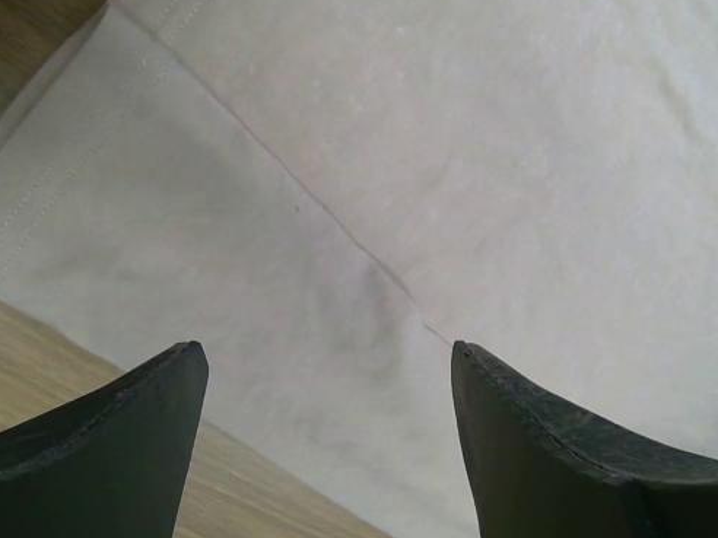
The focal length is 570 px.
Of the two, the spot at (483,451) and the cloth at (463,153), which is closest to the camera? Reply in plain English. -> Between the spot at (483,451) and the cloth at (463,153), the lens is nearest to the spot at (483,451).
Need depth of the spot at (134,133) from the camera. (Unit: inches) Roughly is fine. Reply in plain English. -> In this image, the depth of the spot at (134,133) is roughly 8 in.
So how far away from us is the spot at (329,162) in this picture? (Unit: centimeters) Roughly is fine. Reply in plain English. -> The spot at (329,162) sits 22 cm from the camera.
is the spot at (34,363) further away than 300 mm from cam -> No.
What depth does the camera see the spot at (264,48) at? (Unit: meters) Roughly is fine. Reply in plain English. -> From the lens, the spot at (264,48) is about 0.20 m away.
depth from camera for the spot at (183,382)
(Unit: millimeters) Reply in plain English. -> The spot at (183,382) is at a depth of 134 mm.
